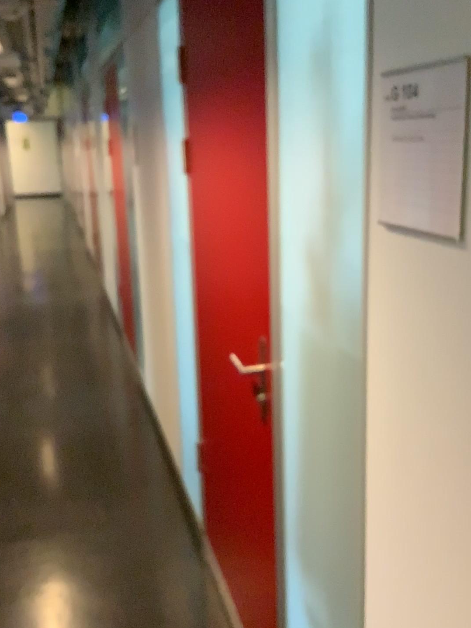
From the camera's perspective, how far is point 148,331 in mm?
3479

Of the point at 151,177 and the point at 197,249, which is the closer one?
the point at 197,249

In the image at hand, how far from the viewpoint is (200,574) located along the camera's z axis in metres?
2.73

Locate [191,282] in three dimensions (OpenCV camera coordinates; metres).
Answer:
(-0.17, -0.12, 2.70)

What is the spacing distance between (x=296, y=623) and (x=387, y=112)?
1.25 m

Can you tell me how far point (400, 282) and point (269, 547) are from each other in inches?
43.3

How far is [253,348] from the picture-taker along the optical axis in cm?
189

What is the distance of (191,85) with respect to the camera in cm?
218

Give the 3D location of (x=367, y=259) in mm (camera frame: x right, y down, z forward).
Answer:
(209, -86, 1116)

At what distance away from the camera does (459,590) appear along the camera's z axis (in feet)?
3.06

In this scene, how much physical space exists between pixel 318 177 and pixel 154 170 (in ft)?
6.26

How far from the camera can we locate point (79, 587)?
8.83ft

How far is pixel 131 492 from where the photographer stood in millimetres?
3384

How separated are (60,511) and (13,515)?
200 millimetres

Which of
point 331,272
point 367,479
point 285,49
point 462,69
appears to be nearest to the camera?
point 462,69

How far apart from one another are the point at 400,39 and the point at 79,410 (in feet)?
12.5

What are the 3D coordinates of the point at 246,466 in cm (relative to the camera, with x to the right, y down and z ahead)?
(3, 43, 204)

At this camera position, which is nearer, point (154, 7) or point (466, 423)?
point (466, 423)

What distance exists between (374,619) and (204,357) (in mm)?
1321

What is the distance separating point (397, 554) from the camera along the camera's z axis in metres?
1.11

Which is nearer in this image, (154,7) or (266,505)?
(266,505)

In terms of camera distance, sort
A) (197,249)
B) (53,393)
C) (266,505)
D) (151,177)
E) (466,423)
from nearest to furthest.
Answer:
(466,423) < (266,505) < (197,249) < (151,177) < (53,393)

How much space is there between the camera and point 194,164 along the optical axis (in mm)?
2273
